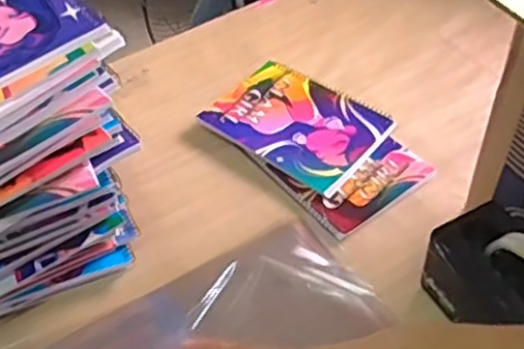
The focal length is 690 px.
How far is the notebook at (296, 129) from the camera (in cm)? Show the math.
Edge pixels: (197, 116), (394, 127)
Physical size ≈ 24.3 cm
Apparent size = √((394 - 197)² + (127 - 116)²) = 197 px
Distance = focal length × physical size / apparent size = 690 × 24.3 / 197 = 85.1 cm
